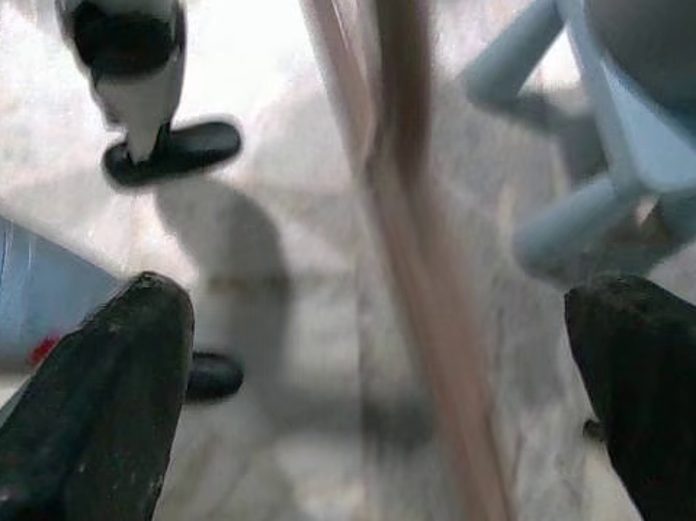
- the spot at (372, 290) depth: 81.6cm
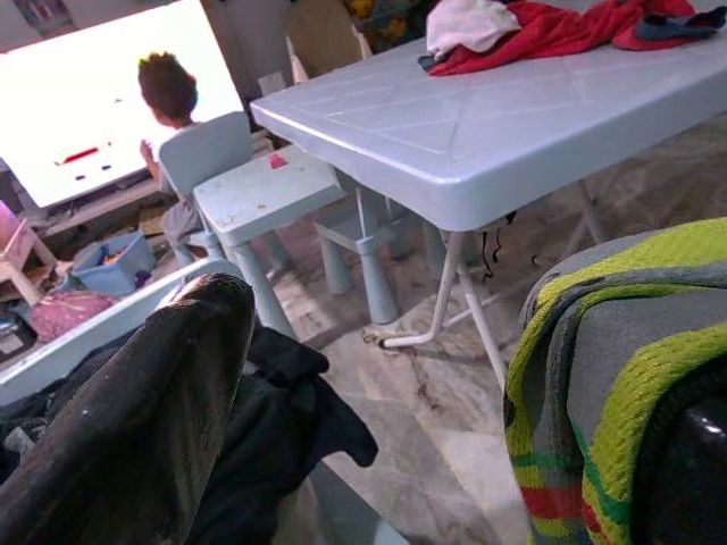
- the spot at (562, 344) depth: 8.1cm
